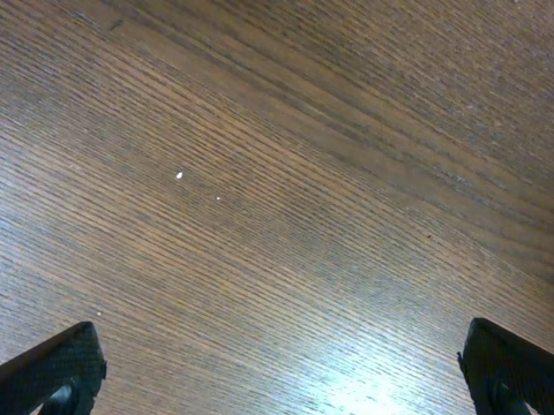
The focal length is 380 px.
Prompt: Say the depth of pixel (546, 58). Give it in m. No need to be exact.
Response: 0.16 m

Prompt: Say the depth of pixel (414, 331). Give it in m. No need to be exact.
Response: 0.18 m

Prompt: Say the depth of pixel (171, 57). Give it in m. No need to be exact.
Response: 0.14 m

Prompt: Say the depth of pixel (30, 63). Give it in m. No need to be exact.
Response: 0.14 m

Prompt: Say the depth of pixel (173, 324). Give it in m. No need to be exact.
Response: 0.17 m

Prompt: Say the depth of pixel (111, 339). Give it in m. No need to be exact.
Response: 0.17 m

